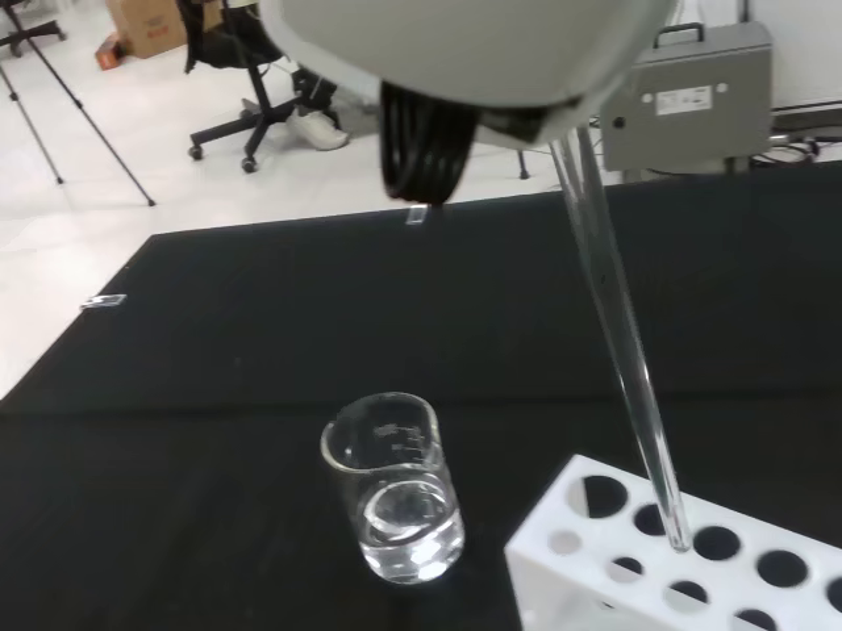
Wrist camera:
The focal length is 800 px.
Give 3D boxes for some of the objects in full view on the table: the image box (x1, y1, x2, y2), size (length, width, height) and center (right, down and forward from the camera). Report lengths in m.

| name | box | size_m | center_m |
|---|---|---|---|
| clear glass beaker | [321, 393, 464, 584] | [0.069, 0.065, 0.101] | [-0.014, 0.107, 0.484] |

